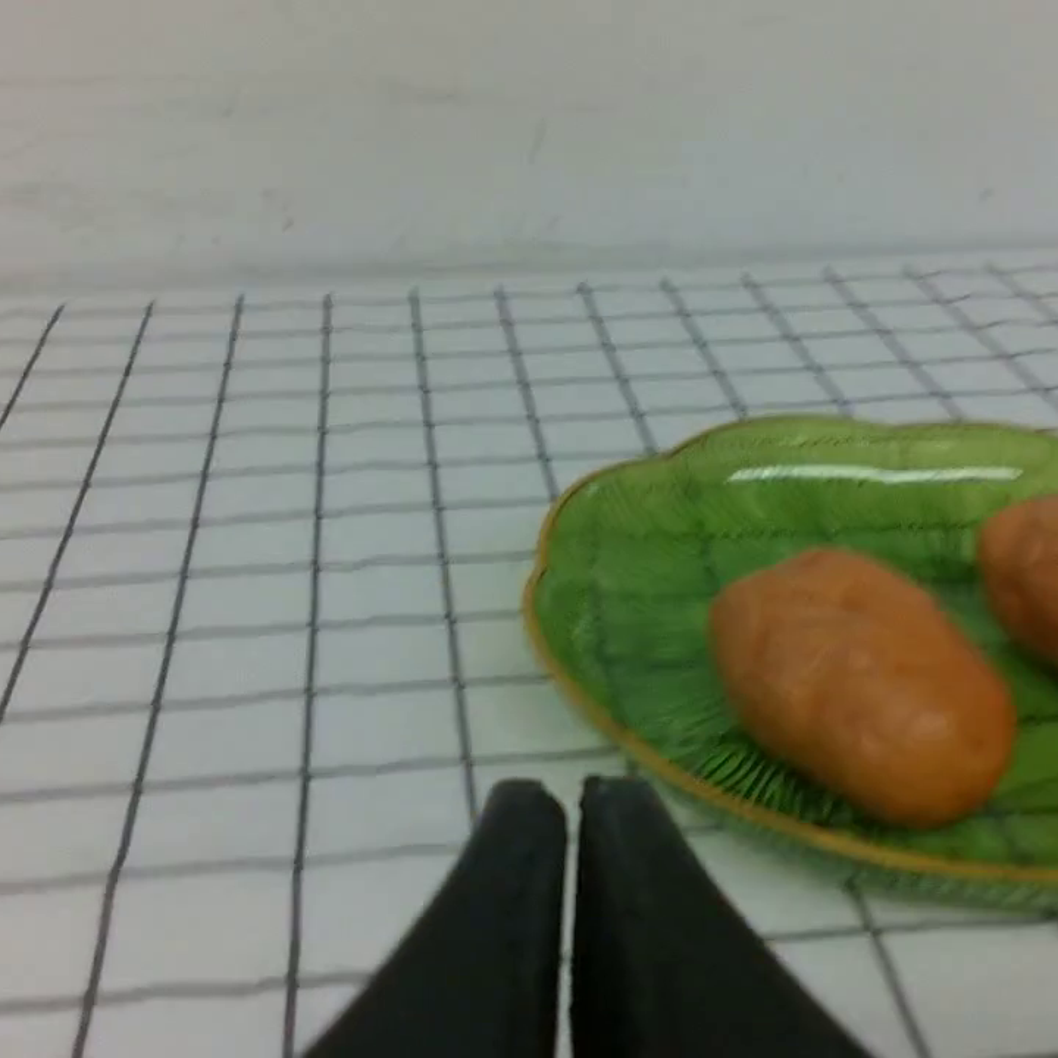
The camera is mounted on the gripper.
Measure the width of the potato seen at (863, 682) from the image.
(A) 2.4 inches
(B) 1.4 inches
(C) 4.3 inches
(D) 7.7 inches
(A)
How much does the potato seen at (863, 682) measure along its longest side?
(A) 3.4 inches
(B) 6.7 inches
(A)
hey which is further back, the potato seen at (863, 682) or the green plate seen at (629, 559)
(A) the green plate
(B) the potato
(A)
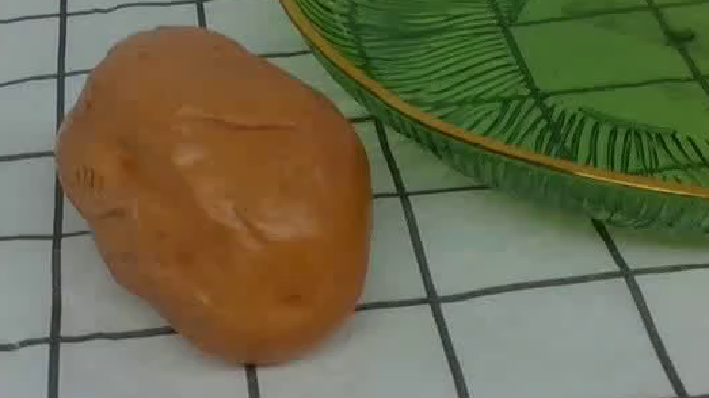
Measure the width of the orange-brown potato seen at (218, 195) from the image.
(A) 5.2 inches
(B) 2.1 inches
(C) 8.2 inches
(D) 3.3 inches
(D)
